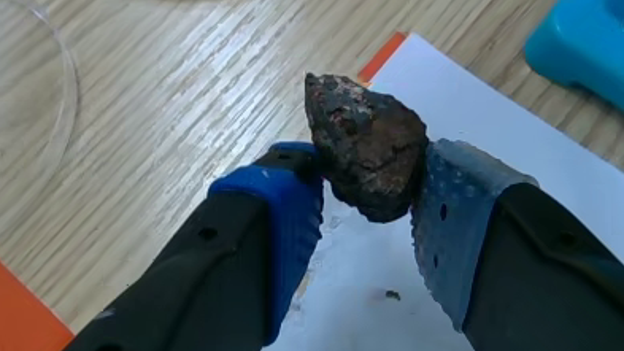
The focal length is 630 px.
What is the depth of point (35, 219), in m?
0.159
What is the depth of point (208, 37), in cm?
17.7
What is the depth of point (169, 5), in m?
0.183
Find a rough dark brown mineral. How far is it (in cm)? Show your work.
Pixel: (372, 142)
Endpoints: (316, 148), (424, 148)
Size in the image = 424 − 316 = 108 px
Real size ≈ 2.1 cm
Depth = focal length × real size ÷ size in the image = 630 × 2.1 ÷ 108 = 12.2 cm
